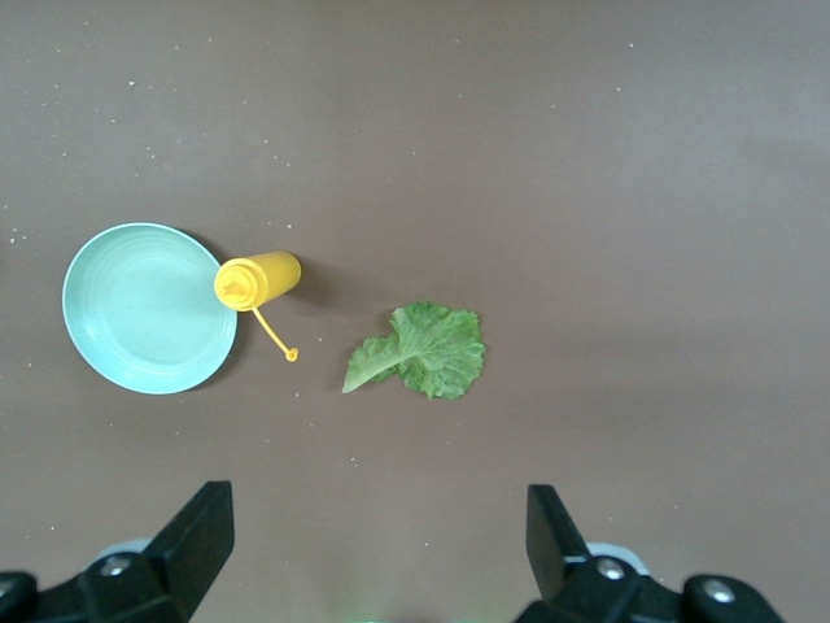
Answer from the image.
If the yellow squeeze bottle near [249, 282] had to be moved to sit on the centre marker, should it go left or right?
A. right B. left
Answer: A
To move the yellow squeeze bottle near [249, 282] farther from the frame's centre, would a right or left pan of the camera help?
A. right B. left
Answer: A
